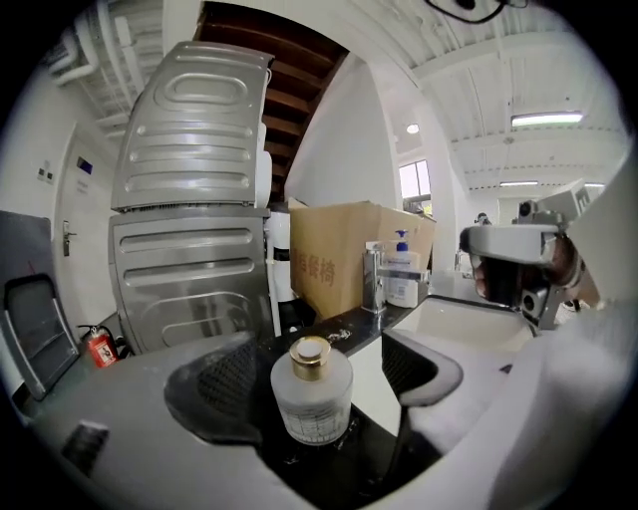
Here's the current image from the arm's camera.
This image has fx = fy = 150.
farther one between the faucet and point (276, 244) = point (276, 244)
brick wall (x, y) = Brick wall not found.
